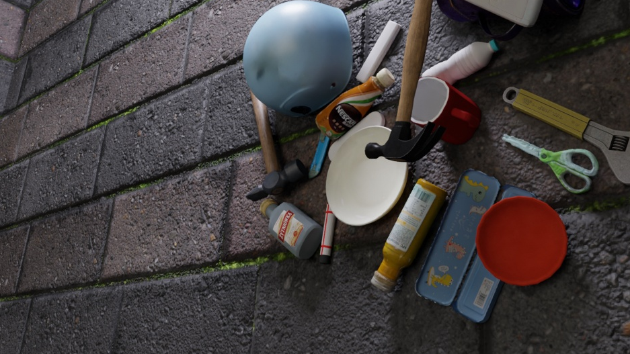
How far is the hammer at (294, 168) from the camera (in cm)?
130.0
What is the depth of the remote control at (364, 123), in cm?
115.5
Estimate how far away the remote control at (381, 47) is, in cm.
118.4
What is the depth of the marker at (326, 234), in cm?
113.0
